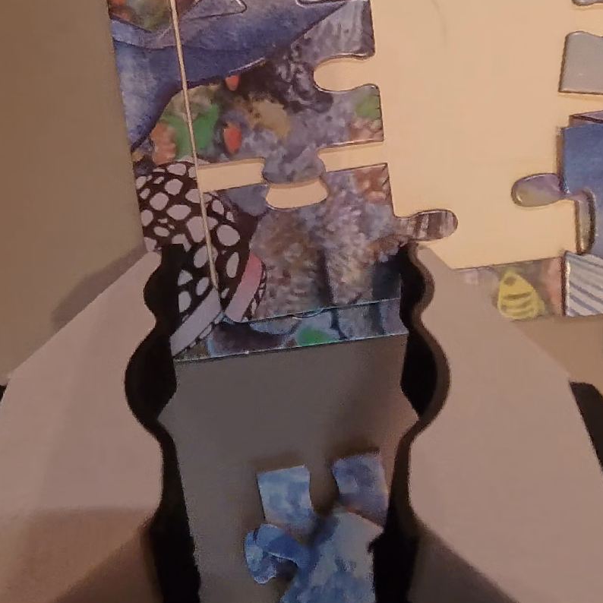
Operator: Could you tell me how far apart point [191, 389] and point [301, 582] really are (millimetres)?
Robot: Approx. 61 mm
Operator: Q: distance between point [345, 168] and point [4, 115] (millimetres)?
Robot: Approx. 86 mm
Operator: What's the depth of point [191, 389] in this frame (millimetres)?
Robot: Approx. 161 mm
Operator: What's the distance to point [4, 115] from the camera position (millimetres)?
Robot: Approx. 152 mm
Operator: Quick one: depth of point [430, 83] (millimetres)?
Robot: Approx. 152 mm
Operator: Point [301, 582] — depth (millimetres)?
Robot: Approx. 165 mm
